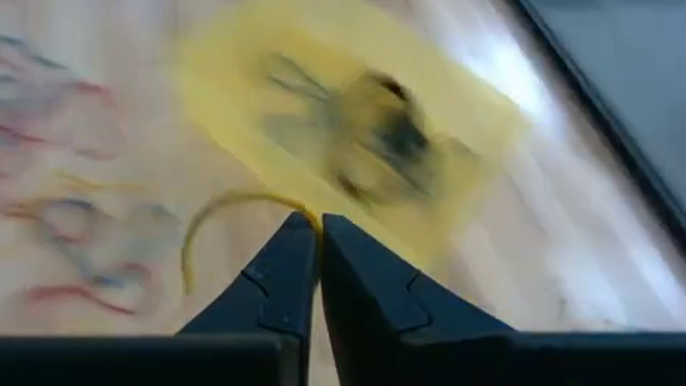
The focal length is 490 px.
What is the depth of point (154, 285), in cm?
34.4
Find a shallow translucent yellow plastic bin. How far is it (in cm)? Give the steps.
Position in the image: (279, 66)
Edge pixels: (215, 19), (471, 202)
Size in the image = √((471 - 215)² + (202 - 19)²) = 315 px
Actual size ≈ 27.4 cm
Depth = focal length · actual size / size in the image = 490 · 27.4 / 315 = 42.6 cm
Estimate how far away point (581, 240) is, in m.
0.430
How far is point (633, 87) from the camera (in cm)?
193.1
